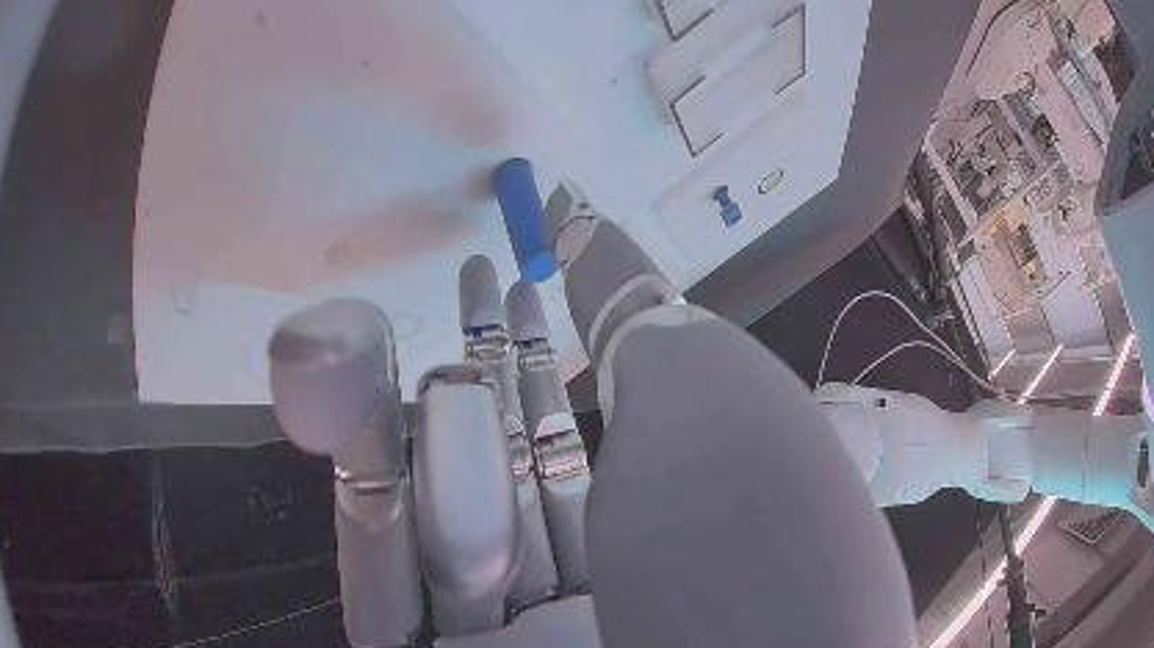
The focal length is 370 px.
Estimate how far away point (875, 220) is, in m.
0.56
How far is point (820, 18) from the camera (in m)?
0.15
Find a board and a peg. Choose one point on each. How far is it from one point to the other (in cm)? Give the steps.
Board: pixel (336, 70), depth ≈ 7.8 cm
Peg: pixel (524, 220), depth ≈ 12.9 cm
Gap across the image ≈ 5.8 cm
Depth gap = 12.9 − 7.8 = 5.1 cm
Straight-line distance = √(gap across the image² + depth gap²) = √(5.8² + 5.1²) = 7.7 cm
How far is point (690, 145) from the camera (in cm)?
16.2
